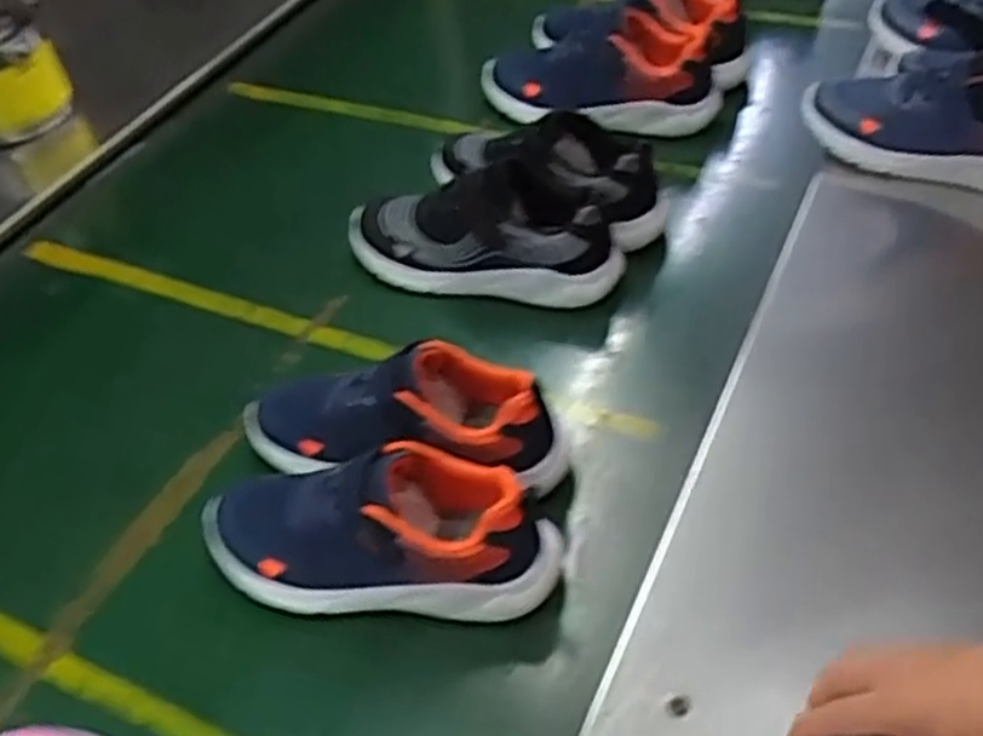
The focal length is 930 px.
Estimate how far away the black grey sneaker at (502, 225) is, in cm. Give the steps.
Opposite edges: (348, 225), (625, 255)
Actual span across the line of sight ≈ 26.0 cm
Span in pixels = sqrt((625 - 348)^2 + (255 - 225)^2) = 279 px
Depth = focal length * actual span / span in pixels = 930 * 26.0 / 279 = 86.7 cm
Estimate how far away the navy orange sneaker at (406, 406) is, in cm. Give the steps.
Opposite edges: (243, 408), (565, 435)
Actual span across the line of sight ≈ 24.8 cm
Span in pixels = sqrt((565 - 243)^2 + (435 - 408)^2) = 323 px
Depth = focal length * actual span / span in pixels = 930 * 24.8 / 323 = 71.4 cm
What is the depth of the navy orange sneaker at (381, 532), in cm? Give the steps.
Opposite edges: (202, 520), (563, 536)
Actual span across the line of sight ≈ 25.5 cm
Span in pixels = sqrt((563 - 202)^2 + (536 - 520)^2) = 361 px
Depth = focal length * actual span / span in pixels = 930 * 25.5 / 361 = 65.7 cm
